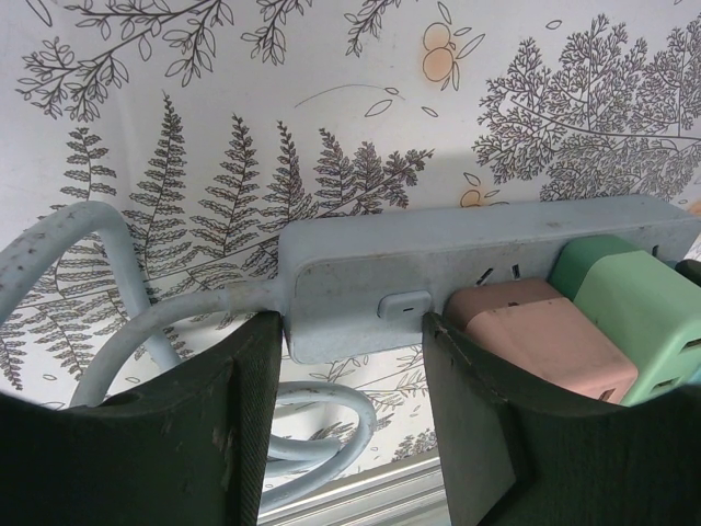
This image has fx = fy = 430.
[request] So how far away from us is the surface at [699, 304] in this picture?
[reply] Maybe 122 millimeters.
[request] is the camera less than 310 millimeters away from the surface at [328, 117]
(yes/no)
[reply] Yes.
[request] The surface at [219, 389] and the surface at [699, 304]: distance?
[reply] It comes to 133 millimeters.
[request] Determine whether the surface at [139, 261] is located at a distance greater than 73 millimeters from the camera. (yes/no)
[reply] Yes.
